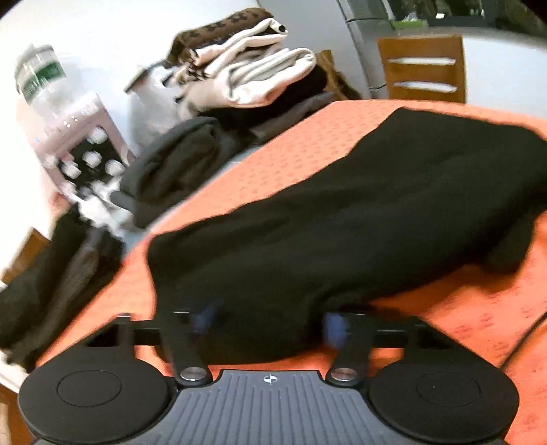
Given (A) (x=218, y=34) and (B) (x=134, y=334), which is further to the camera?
(A) (x=218, y=34)

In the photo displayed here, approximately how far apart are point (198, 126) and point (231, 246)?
30.2cm

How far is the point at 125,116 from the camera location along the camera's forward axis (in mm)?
834

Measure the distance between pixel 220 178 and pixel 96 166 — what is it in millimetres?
538

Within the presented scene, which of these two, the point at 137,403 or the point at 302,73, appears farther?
the point at 302,73

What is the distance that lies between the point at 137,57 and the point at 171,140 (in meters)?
0.825

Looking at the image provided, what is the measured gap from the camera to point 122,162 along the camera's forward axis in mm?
706

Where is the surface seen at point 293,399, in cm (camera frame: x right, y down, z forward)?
(0.6, 3.8, 5.2)

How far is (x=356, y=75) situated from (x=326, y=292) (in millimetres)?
1324

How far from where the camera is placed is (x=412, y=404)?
4.4 centimetres

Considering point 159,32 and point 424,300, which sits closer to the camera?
point 424,300

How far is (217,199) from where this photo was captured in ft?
1.174

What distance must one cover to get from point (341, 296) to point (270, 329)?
41 millimetres

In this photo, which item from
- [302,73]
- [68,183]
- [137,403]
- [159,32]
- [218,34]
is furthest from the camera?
[159,32]

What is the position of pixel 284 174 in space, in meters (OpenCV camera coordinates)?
(0.020, -0.087, 0.339)

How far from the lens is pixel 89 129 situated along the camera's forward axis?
594mm

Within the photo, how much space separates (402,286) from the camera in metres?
0.118

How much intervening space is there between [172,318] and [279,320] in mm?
57

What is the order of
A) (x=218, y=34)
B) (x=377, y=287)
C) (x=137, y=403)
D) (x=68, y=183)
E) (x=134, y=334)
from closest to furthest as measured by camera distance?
1. (x=137, y=403)
2. (x=134, y=334)
3. (x=377, y=287)
4. (x=218, y=34)
5. (x=68, y=183)

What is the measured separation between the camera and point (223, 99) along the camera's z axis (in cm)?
41.3

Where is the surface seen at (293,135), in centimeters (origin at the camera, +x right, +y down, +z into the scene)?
(4.4, -19.1, 44.7)

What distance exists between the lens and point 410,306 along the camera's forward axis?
133 millimetres

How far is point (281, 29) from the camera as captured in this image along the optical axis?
42.0 cm
